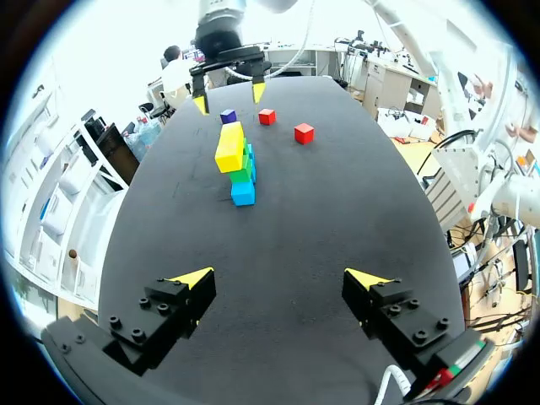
Would you say the end blue cube seen at (x=242, y=191) is wider than 2 inches?
[1] Yes
[2] No
Answer: 2
How far from the camera would you say the yellow cube seen at (x=229, y=151) is?
[1] 6 inches
[2] 23 inches
[3] 9 inches
[4] 14 inches
Answer: 3
What's the spatial distance between the red cube seen at (x=305, y=132) and the yellow cube seen at (x=229, y=151)?
[1] 13 inches
[2] 7 inches
[3] 24 inches
Answer: 2
What's the 3D distance the purple cube seen at (x=228, y=116) to the end blue cube seen at (x=242, y=191)?
[1] 16 inches
[2] 32 inches
[3] 11 inches
[4] 23 inches
Answer: 3
